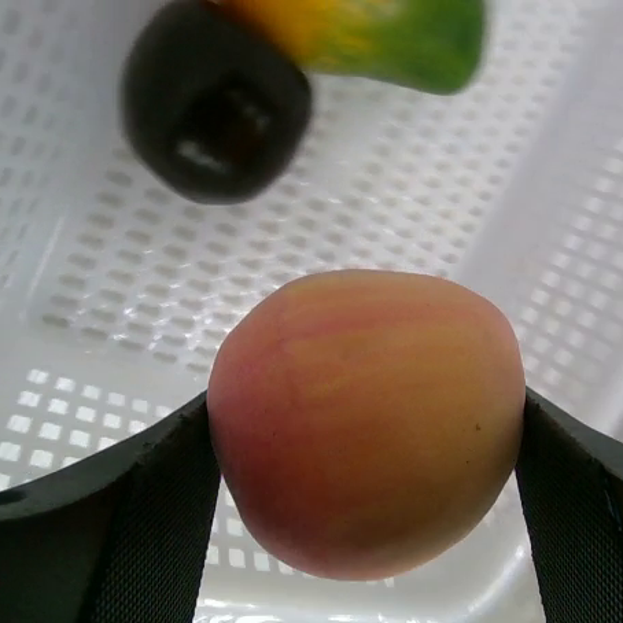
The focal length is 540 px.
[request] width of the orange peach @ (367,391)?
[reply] About 6.9 cm.
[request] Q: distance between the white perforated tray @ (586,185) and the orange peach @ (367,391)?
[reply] About 20.6 cm.
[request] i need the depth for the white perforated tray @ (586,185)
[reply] About 26.1 cm.
